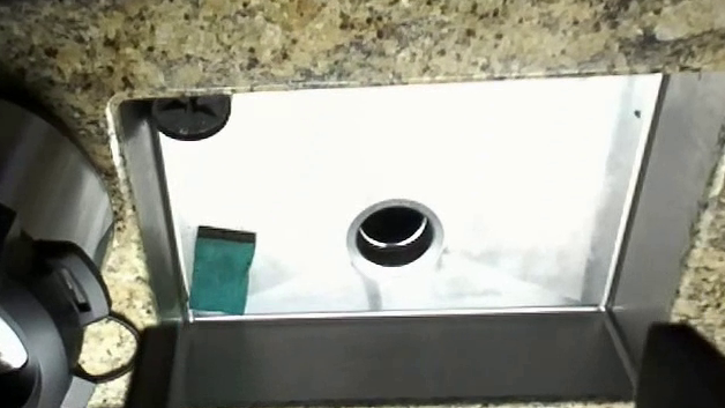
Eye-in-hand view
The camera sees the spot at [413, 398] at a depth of 0.924 meters.
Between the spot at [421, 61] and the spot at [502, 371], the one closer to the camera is the spot at [421, 61].
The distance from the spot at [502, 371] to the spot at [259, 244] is 0.308 meters.
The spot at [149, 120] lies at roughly 0.855 meters from the camera.
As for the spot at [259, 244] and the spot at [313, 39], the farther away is the spot at [259, 244].
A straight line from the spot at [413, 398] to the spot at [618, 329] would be 0.263 meters long.
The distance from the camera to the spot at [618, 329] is 1.016 meters.
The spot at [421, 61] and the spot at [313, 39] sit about 0.089 meters from each other.
